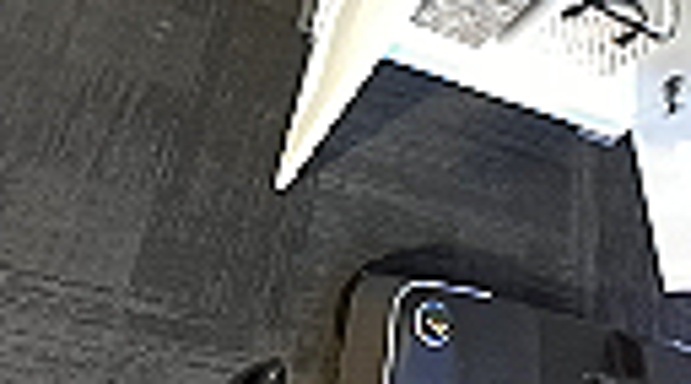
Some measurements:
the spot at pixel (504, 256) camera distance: 103.3 centimeters.
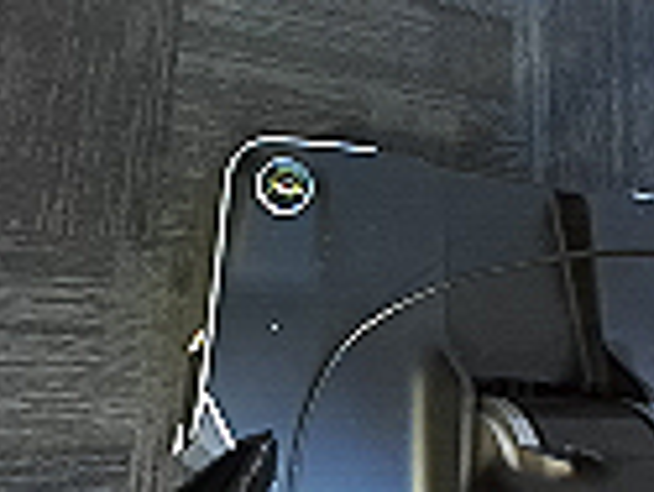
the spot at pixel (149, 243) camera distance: 67.4 centimeters.
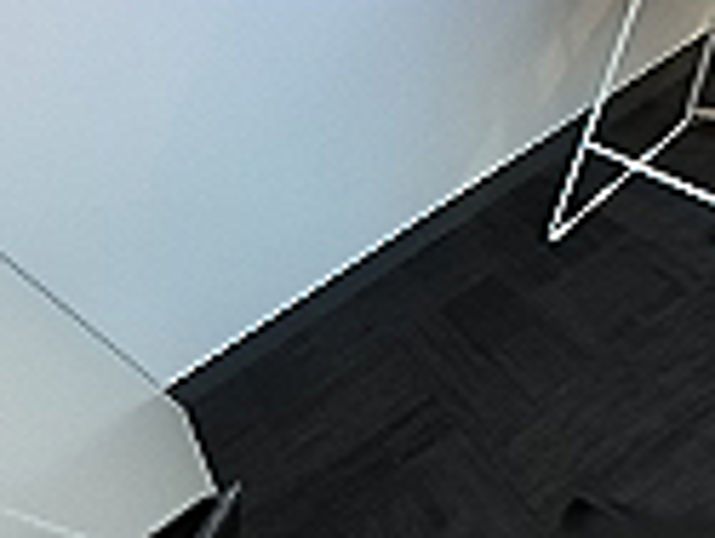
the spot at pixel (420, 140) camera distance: 117.0 centimeters.
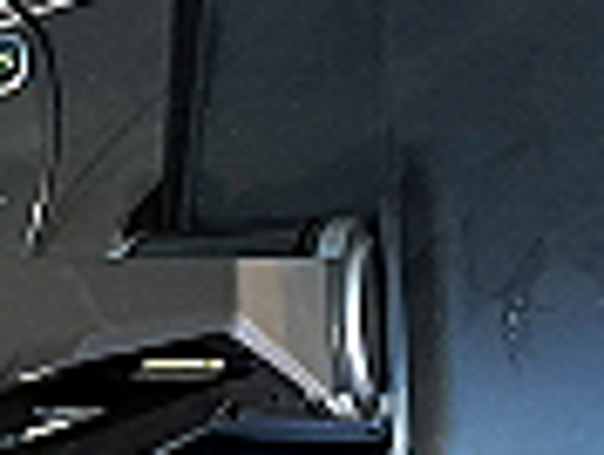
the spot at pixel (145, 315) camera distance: 20.0 centimeters.
